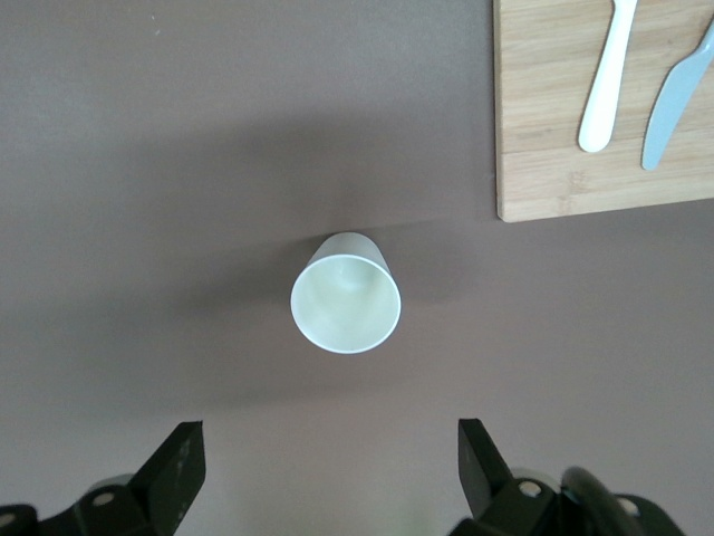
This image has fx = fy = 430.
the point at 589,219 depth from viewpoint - 35.6 centimetres.
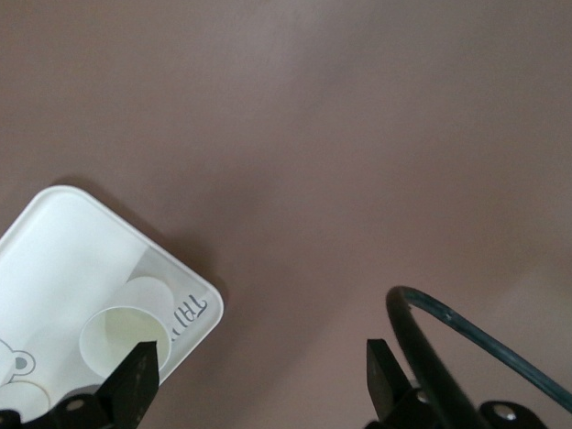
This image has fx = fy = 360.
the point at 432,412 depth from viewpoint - 9.3 centimetres.
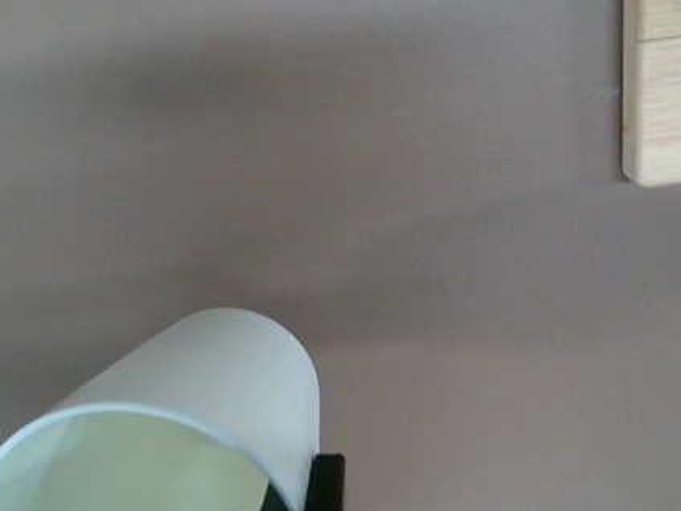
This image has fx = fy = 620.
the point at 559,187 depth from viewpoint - 25.6 centimetres.
